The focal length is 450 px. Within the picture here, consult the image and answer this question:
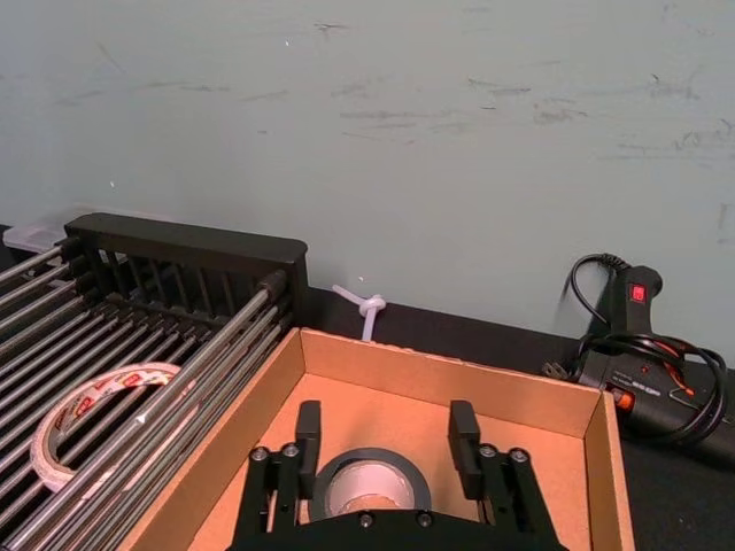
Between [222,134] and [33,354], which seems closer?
[33,354]

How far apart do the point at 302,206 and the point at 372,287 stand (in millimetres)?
97

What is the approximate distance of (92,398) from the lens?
0.29 meters

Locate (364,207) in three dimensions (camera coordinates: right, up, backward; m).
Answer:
(-0.005, 0.063, -0.379)

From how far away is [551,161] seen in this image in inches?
12.03

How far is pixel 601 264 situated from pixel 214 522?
302 mm

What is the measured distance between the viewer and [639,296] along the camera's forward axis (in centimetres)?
29.3

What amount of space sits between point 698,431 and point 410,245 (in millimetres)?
229

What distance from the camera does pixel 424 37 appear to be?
0.978ft

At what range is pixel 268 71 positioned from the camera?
35.3 centimetres

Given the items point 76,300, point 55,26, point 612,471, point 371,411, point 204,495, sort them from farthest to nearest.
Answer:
point 55,26, point 76,300, point 371,411, point 204,495, point 612,471

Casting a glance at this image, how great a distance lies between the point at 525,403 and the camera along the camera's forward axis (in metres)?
0.28

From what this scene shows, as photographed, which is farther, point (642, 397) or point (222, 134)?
point (222, 134)

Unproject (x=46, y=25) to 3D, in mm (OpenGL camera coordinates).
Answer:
(-303, 241, -421)

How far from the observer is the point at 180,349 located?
1.127ft

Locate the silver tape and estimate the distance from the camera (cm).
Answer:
[368,486], 24.4 cm

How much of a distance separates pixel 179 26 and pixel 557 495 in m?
0.43

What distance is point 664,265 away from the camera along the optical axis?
1.021 ft
